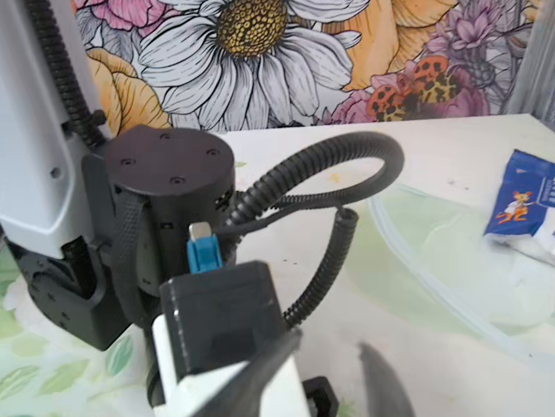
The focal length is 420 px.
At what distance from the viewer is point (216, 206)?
0.195 m

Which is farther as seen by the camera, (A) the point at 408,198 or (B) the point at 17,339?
(A) the point at 408,198

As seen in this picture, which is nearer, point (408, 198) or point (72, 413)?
point (72, 413)

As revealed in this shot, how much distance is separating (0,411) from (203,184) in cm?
23.3

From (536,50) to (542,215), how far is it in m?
0.368

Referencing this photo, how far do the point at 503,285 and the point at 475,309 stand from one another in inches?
1.66

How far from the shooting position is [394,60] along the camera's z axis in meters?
0.646

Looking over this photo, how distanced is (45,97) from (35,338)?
215mm

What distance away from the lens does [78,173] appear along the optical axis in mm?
217

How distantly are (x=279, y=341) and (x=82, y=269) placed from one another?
169mm

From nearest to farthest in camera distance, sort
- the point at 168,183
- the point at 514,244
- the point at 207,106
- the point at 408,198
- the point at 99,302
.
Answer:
the point at 168,183, the point at 99,302, the point at 514,244, the point at 408,198, the point at 207,106

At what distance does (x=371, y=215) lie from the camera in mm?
457

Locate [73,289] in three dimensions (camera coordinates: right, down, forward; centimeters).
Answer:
(-11.8, 4.5, 23.8)

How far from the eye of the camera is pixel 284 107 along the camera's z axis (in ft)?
2.193

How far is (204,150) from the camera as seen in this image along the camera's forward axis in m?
0.210

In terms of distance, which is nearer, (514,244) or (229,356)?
(229,356)

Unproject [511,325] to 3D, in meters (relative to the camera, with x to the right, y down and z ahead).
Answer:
(0.191, 0.090, 0.334)

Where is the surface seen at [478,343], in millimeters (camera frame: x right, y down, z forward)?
(157, 100, 320)

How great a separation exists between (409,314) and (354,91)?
40.5cm

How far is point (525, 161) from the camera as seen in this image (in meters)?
0.465

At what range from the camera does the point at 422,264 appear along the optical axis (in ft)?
1.288

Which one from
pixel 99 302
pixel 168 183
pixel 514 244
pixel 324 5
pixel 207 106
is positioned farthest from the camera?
pixel 207 106

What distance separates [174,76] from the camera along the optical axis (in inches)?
24.88
